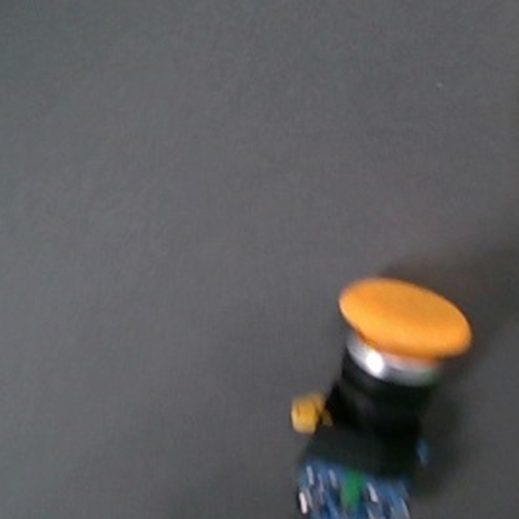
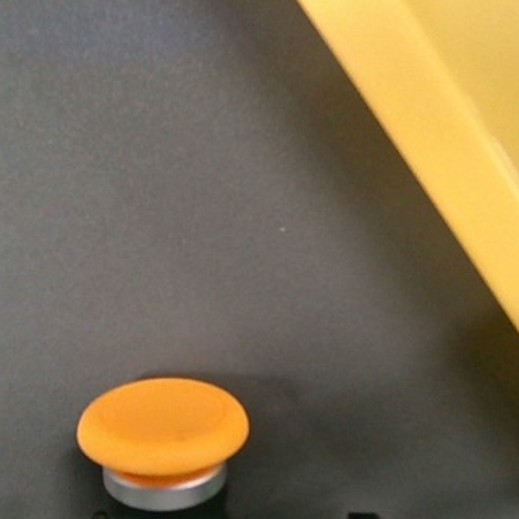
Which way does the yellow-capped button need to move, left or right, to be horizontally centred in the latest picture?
right
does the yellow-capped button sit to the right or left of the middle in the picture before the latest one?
right
